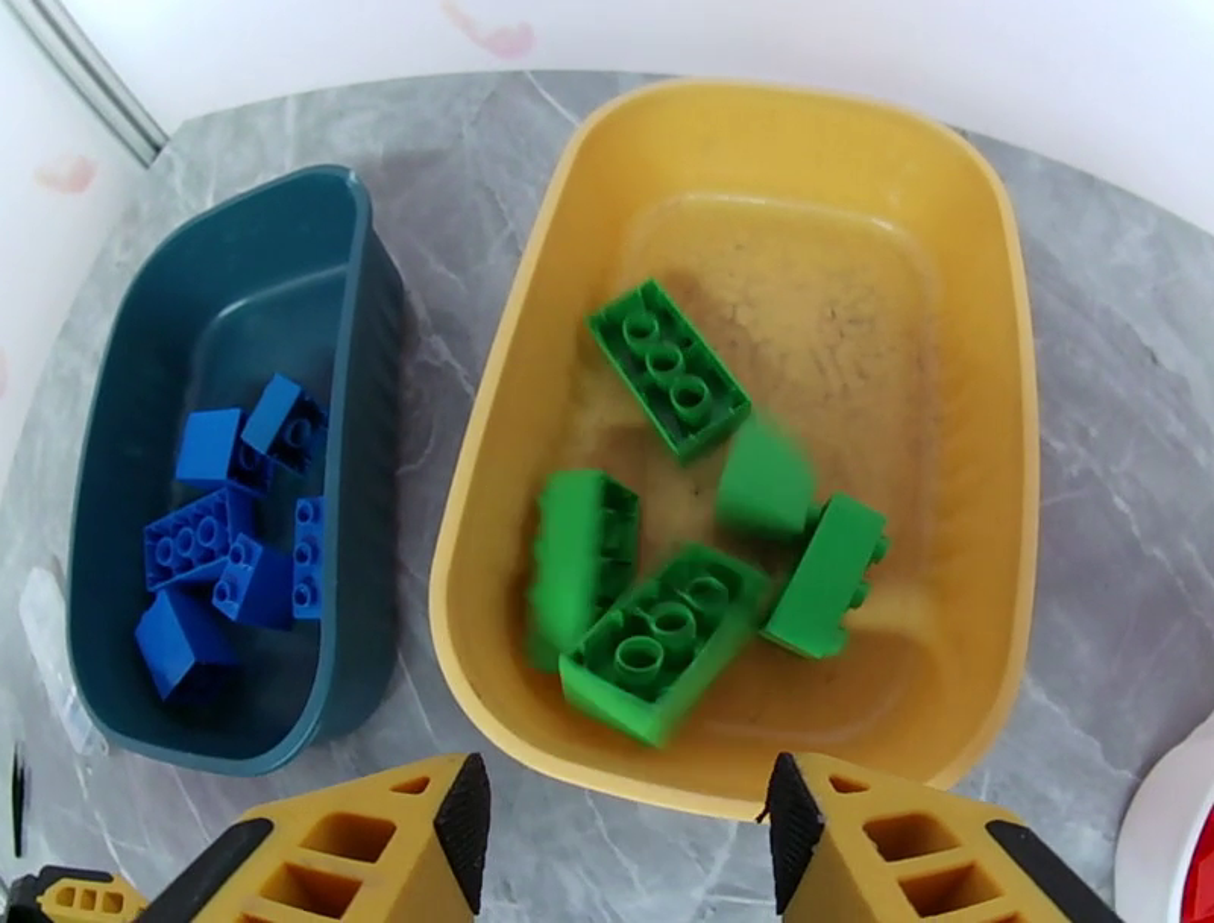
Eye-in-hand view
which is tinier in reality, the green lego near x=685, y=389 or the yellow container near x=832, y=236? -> green lego
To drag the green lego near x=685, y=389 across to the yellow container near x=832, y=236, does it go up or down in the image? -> up
